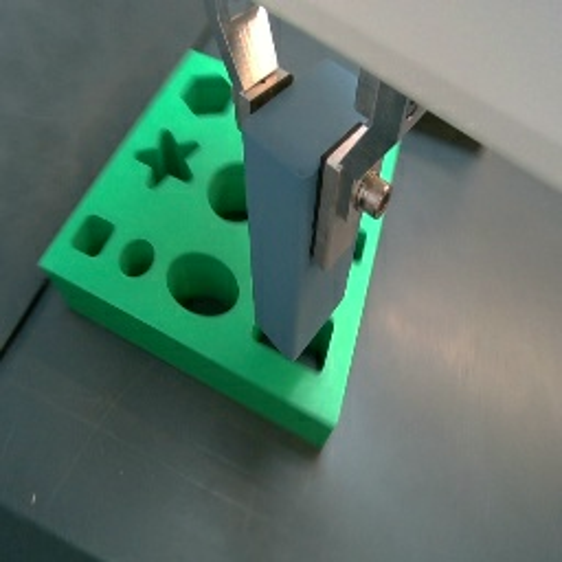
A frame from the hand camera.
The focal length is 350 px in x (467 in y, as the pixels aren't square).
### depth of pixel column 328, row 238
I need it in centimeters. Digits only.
13

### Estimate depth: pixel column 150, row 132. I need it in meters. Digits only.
0.31

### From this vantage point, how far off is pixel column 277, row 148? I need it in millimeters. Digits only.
118

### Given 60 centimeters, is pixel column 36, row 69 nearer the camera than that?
yes

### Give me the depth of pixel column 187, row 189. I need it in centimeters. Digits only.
28

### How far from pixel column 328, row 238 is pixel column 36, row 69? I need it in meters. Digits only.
0.31

